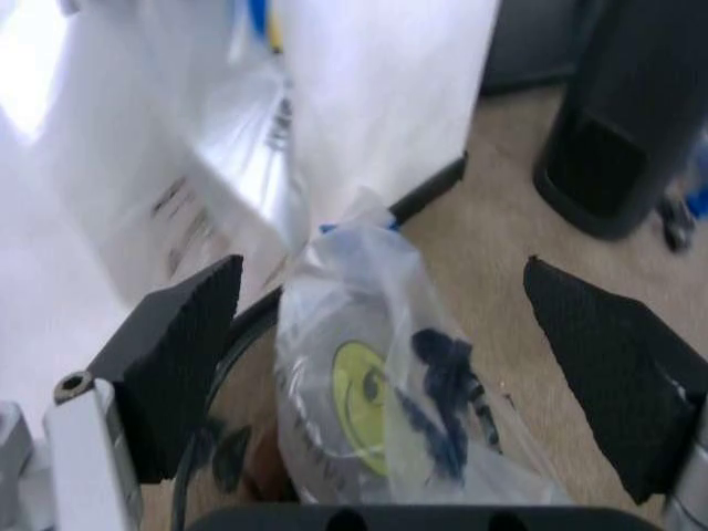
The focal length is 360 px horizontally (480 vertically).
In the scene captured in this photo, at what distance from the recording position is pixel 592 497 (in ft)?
1.681

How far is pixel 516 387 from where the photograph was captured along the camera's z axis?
586 mm

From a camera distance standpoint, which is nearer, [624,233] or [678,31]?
[678,31]

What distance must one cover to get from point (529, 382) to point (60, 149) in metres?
0.635

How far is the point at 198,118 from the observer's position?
28.1 cm

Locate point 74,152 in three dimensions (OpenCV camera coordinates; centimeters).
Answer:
(-18.6, -5.8, 23.9)

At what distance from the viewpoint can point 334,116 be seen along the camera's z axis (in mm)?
467

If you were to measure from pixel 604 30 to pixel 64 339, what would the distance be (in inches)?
34.34

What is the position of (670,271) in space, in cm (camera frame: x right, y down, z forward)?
(64.8, 0.6, 72.4)

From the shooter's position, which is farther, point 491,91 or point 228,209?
point 491,91

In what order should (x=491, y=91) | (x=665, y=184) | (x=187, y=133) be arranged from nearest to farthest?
(x=187, y=133) < (x=665, y=184) < (x=491, y=91)

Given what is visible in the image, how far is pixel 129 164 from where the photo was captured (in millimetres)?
265

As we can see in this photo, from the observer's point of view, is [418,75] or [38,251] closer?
[38,251]

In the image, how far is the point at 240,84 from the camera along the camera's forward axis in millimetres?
297

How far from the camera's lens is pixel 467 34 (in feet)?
1.825

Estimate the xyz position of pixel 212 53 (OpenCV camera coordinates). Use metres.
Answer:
(-0.104, -0.120, 0.267)

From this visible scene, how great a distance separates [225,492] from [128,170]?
35.5 cm

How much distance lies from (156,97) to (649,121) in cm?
75.4

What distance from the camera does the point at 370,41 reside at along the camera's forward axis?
0.445m

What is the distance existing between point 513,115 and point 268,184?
85.0 centimetres

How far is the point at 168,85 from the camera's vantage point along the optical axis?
0.845 feet

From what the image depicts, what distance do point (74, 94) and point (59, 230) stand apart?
0.471 ft

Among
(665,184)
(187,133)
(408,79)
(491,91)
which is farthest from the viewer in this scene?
(491,91)
